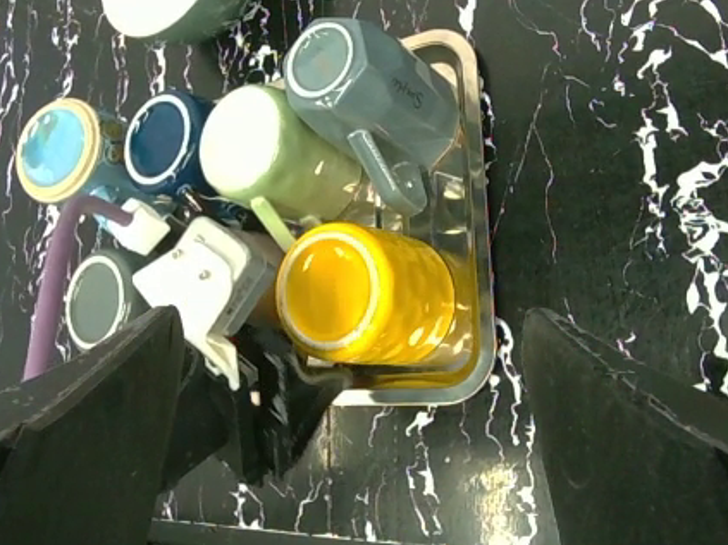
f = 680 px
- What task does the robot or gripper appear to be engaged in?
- Handling mugs on a tray
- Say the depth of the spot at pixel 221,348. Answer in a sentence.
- The spot at pixel 221,348 sits 31.5 centimetres from the camera.
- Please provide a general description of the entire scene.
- Several upturned mugs in various colours are gathered on and around a metal-rimmed tray. The tray rests on a black surface with white, marble-like veining. Dark gripper jaws extend into the view from the lower left and lower right, and a white mechanical part with a purple cable is visible at the left.
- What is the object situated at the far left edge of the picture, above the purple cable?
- A light blue mug with a cream rim
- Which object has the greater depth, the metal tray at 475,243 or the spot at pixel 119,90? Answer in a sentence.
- As for the metal tray at 475,243 and the spot at pixel 119,90, the farther away is the spot at pixel 119,90.
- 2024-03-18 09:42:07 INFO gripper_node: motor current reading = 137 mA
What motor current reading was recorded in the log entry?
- The recorded motor current reading was 137 mA.
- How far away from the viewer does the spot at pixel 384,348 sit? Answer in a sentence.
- The spot at pixel 384,348 sits 39.2 centimetres from the camera.
